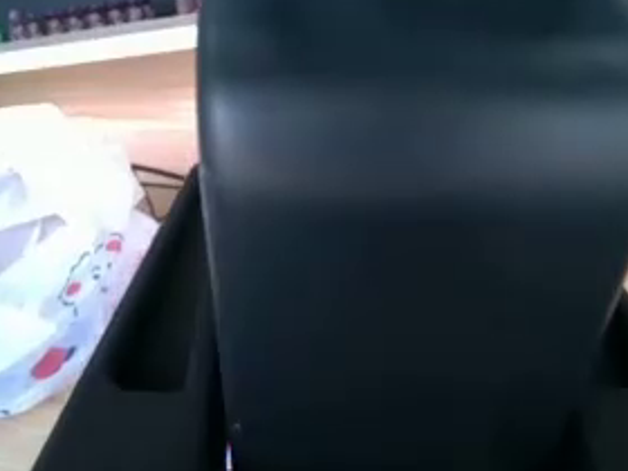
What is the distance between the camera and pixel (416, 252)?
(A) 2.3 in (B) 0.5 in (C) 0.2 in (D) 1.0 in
A

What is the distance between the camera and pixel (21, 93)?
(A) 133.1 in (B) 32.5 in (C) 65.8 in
B

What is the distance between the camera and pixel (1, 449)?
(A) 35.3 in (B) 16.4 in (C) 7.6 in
B

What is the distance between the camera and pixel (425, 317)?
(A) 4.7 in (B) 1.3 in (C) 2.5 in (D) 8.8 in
C

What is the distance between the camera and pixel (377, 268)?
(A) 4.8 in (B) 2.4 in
B

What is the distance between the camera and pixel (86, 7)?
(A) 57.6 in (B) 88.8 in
B

